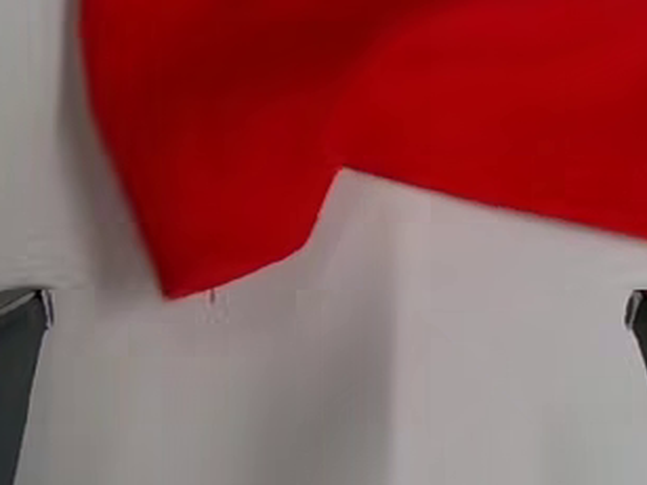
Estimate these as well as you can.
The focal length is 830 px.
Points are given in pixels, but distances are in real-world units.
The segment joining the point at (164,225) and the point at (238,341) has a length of 2.0 centimeters.
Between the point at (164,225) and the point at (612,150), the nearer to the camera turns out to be the point at (164,225).
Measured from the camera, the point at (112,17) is 11.1 centimeters away.
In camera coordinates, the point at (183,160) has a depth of 11.0 centimeters.
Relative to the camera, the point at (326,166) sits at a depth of 12.3 centimeters.
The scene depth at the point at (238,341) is 11.5 centimeters.
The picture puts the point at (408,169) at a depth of 14.0 centimeters.
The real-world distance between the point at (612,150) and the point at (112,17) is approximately 11.5 centimeters.
